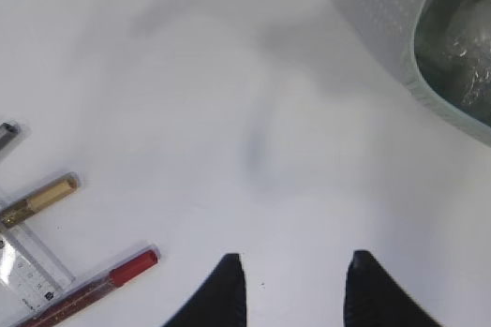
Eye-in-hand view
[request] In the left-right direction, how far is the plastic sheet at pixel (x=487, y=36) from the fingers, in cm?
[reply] That's 12.7 centimeters to the right.
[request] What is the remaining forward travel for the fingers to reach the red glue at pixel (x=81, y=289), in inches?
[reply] The red glue at pixel (x=81, y=289): 6.9 inches.
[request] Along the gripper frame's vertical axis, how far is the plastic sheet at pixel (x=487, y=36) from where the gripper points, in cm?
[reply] The gripper should go 2.9 centimeters up.
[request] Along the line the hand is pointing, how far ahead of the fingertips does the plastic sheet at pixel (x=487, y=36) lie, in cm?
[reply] 19.6 centimeters ahead.
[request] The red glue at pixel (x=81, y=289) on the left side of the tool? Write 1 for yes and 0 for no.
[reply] 1
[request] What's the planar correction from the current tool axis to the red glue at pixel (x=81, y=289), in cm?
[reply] Go 15.1 centimeters to the left and 14.7 centimeters down.
